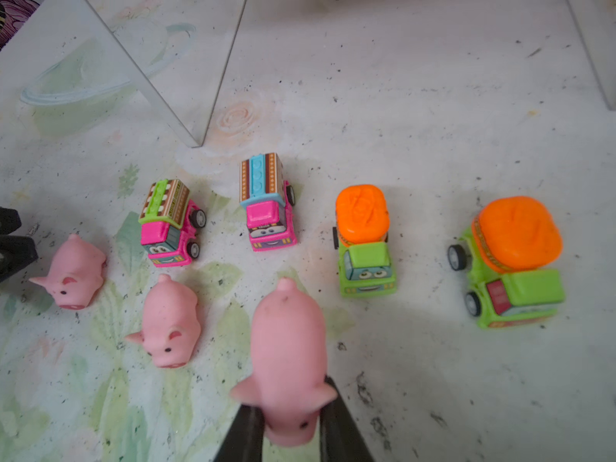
which one closer to camera, pixel [539, 134] or the held pig near [285, 332]? Reply in plain English. The nearer one is the held pig near [285, 332].
please estimate depth for pixel [256, 133]
Reply in plain English. Depth: 22 centimetres.
Please identify which of pixel [108, 409] and pixel [0, 170] is nearest the camera. Reply in plain English. Pretty sure it's pixel [108, 409].
Does the gap between the lens and pixel [405, 135] exceed 7.6 centimetres? Reply YES or NO. YES
Pixel [313, 224] and pixel [550, 391]: which of them is farther from the lens? Reply in plain English. My answer is pixel [313, 224].
Work out how far pixel [405, 135] is from pixel [0, 170]. Reply in plain English. Just about 43 centimetres.
